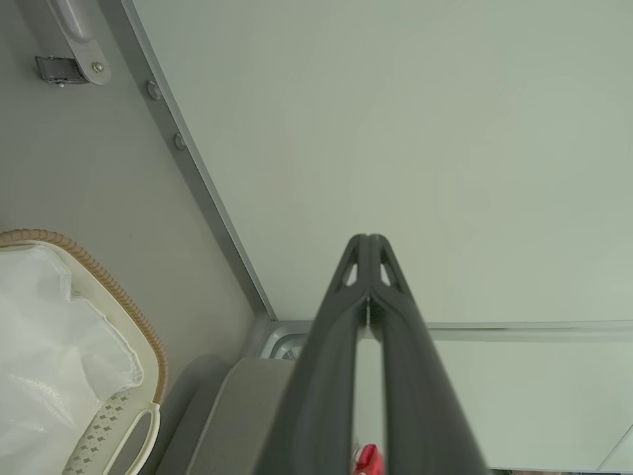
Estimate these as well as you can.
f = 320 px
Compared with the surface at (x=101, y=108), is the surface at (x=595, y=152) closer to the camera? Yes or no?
Yes.
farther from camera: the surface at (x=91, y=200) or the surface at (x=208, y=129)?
surface at (x=208, y=129)
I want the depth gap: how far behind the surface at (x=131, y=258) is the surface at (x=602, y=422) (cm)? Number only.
31.6
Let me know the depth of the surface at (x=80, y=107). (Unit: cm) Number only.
52.8
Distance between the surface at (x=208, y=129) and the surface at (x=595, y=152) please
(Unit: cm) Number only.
68.4
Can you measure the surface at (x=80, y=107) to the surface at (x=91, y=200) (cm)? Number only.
14.4
